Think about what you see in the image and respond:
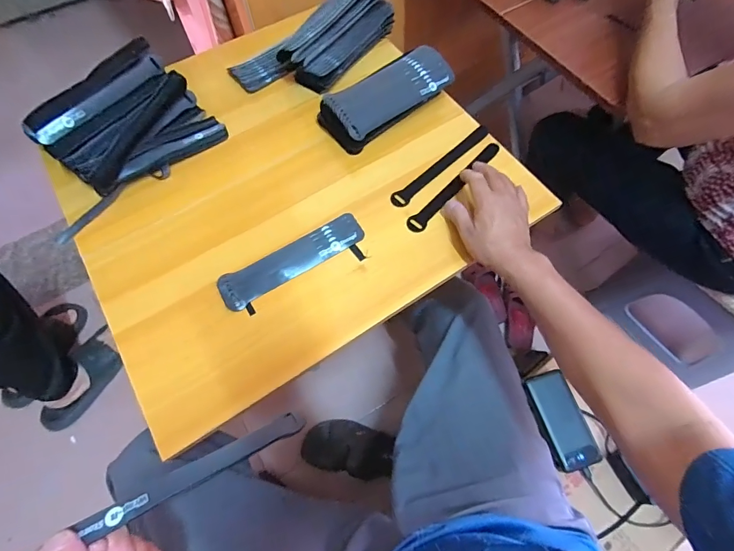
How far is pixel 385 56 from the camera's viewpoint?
0.68 metres

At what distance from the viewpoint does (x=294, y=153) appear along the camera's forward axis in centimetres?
64.4

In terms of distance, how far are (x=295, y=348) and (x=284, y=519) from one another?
0.20m

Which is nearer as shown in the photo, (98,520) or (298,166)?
(98,520)

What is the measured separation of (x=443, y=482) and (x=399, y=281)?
27.2 cm

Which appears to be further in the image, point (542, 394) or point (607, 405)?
point (542, 394)

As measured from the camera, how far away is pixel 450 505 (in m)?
0.50

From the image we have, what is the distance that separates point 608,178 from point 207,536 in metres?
0.83

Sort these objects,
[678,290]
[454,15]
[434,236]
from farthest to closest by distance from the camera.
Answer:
[454,15] → [678,290] → [434,236]

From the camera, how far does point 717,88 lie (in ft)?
1.45

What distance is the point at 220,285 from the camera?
0.50 metres

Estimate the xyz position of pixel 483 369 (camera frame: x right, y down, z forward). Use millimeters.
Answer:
(173, 140, 582)

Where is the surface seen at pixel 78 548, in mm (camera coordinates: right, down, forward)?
(-207, 196, 280)

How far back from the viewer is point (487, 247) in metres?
0.47

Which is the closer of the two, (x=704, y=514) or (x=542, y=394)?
(x=704, y=514)

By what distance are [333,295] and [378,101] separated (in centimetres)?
29.7

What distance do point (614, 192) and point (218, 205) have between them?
69.7 centimetres

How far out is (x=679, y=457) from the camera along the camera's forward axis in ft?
1.03

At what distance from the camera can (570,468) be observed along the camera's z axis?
0.64 metres

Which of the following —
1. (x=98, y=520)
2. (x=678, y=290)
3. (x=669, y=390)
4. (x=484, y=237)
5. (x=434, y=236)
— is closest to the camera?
(x=98, y=520)

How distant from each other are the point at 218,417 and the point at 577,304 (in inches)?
16.50

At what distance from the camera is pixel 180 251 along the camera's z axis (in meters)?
0.54

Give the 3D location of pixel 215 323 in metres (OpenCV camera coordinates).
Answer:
(-0.187, 0.060, 0.485)
